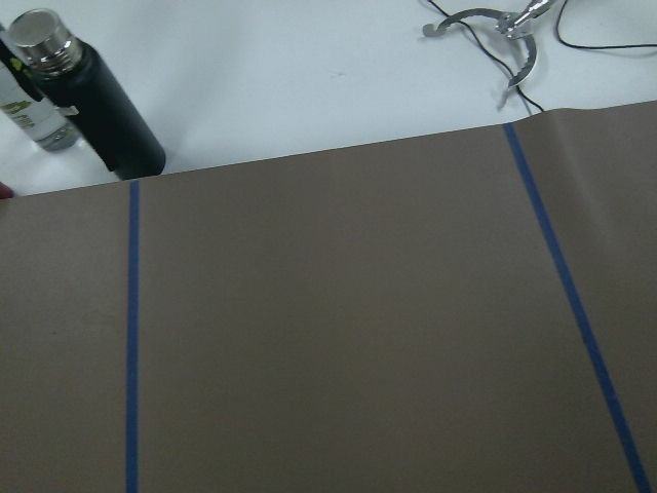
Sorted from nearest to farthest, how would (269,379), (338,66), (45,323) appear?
(269,379) → (45,323) → (338,66)

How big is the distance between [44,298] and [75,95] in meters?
0.205

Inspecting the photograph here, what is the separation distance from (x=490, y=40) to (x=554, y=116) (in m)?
0.253

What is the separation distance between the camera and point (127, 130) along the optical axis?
1.815ft

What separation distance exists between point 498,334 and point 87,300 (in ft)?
1.254

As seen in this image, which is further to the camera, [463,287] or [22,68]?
[22,68]

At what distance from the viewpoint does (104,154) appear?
561 millimetres

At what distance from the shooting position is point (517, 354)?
413mm

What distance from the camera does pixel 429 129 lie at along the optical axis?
640 millimetres

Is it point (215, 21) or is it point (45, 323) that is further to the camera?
point (215, 21)

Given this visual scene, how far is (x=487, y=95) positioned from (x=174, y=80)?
44.9 cm

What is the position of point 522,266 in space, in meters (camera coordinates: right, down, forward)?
(0.179, 0.016, 0.444)

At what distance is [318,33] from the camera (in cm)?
72.0

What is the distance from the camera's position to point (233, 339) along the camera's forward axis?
43.4 centimetres

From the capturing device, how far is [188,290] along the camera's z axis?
0.455 metres

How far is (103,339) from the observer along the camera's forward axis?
44.0 centimetres

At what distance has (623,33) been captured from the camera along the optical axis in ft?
2.246

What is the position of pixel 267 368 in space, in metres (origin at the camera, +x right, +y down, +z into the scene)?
(-0.054, 0.105, 0.422)

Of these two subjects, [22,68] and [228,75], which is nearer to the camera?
[22,68]

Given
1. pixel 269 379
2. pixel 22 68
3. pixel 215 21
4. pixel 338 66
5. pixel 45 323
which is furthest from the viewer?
pixel 215 21

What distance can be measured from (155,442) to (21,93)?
446 mm

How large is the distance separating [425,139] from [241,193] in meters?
0.201

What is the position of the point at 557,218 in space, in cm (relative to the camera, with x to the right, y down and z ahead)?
(22.1, -3.0, 46.0)
